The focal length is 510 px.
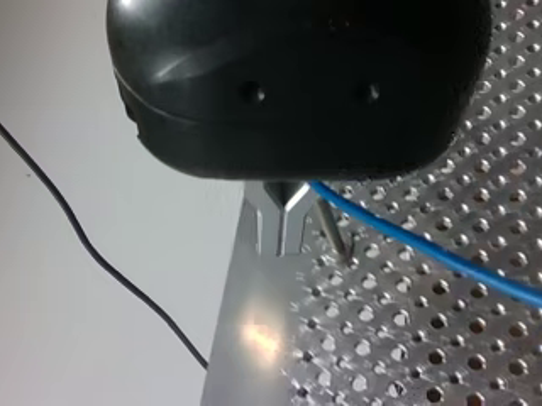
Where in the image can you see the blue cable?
[463,268]

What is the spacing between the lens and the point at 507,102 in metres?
0.342

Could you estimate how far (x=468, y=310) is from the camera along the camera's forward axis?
11.54 inches

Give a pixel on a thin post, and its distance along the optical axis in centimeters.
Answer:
(336, 234), 29.9 centimeters

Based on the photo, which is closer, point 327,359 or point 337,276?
point 327,359

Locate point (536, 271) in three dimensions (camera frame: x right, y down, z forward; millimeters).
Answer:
(146, 38, 294)

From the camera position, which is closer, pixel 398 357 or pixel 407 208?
pixel 398 357

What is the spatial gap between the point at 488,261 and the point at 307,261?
105 mm

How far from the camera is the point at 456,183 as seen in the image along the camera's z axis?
12.89 inches

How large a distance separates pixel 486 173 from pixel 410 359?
0.124 m

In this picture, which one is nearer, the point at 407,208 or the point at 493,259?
the point at 493,259

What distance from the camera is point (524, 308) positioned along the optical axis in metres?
0.287

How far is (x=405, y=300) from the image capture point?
0.304 meters

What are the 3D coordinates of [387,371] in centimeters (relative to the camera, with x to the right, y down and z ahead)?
(6.5, 9.4, 29.0)

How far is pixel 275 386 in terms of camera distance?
0.990ft

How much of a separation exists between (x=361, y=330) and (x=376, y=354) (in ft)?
0.052

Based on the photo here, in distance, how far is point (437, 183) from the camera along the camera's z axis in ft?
1.083

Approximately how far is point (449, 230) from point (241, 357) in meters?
0.148

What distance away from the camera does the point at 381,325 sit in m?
0.301
